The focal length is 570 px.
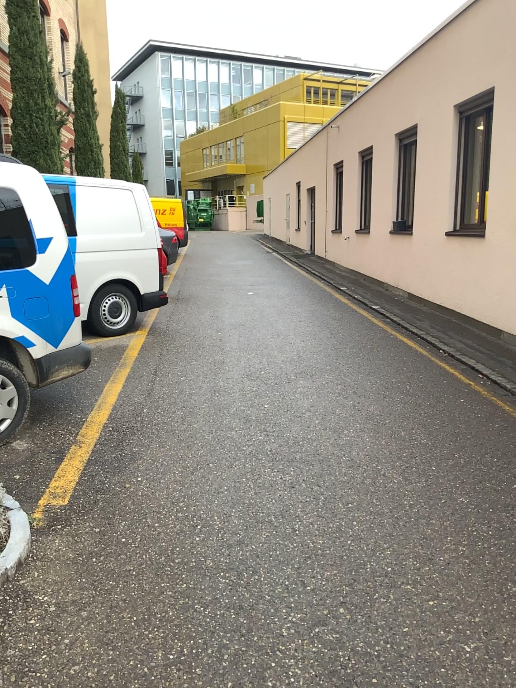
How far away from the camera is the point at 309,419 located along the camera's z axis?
4.30 metres

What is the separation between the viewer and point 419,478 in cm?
338

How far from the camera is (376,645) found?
2.07 meters

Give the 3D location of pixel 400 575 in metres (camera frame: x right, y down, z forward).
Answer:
(0.62, 1.03, 2.46)

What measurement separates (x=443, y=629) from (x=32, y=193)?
344 centimetres

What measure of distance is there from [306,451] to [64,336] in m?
1.86

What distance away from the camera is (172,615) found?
2.21 m

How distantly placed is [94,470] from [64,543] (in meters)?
0.77

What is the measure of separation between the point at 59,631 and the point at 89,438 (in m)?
1.82

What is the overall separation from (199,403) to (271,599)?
2360 millimetres

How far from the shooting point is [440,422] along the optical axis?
434 centimetres

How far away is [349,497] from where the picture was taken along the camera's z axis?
10.3ft

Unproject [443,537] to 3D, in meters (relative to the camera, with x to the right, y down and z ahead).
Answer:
(0.90, 0.97, 2.77)

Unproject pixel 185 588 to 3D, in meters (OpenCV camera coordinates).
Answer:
(-0.30, 1.04, 2.36)

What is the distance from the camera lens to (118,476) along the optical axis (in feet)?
11.0

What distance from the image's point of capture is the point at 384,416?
4410mm

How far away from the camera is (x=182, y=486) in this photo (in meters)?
3.24

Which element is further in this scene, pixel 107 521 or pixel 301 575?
pixel 107 521

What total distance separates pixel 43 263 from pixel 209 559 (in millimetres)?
2357
